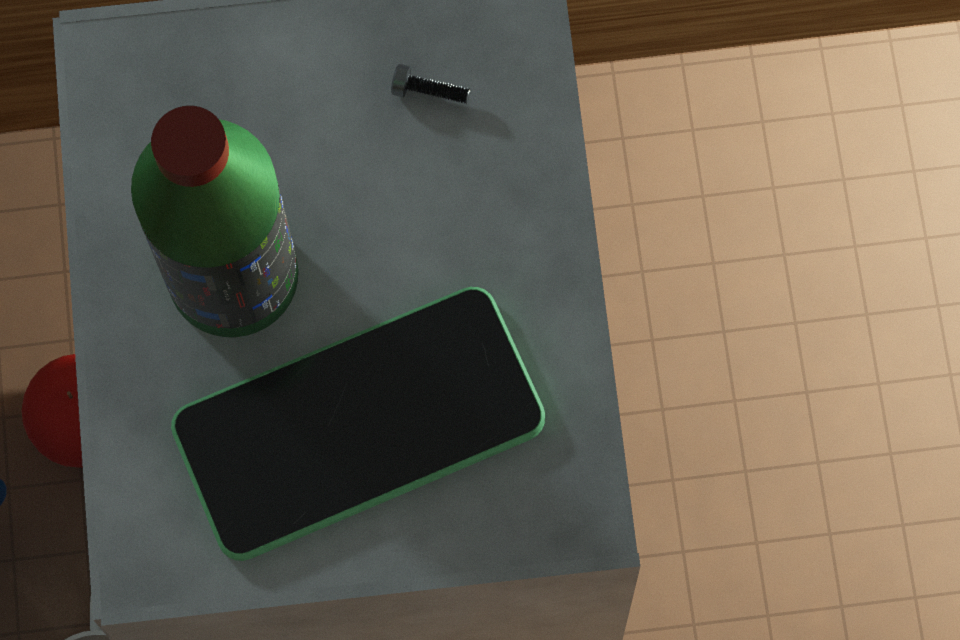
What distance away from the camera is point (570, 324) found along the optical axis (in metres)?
1.205

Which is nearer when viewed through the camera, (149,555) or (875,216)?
(149,555)

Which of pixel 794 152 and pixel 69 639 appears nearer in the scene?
pixel 69 639

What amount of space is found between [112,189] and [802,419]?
27.89 inches

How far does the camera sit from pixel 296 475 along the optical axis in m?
1.177

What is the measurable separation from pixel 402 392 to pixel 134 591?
0.150 m

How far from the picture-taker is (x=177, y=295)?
1.168 meters

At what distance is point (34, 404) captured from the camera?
1744mm

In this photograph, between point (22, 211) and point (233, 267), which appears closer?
point (233, 267)

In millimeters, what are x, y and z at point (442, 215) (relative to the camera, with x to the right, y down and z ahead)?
(-18, -49, 1221)

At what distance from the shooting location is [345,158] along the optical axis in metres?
1.229

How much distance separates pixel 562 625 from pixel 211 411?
0.737 feet

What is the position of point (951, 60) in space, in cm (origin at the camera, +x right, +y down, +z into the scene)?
(33.8, -18.6, 187.5)

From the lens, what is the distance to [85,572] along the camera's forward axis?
177.5 centimetres

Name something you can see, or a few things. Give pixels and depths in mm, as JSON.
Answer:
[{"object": "bottle", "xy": [215, 222], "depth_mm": 1075}, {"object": "phone", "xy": [357, 423], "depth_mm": 1184}]

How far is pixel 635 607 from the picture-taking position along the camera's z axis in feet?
5.787

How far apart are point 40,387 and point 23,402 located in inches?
0.84

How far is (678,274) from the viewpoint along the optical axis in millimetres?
1831
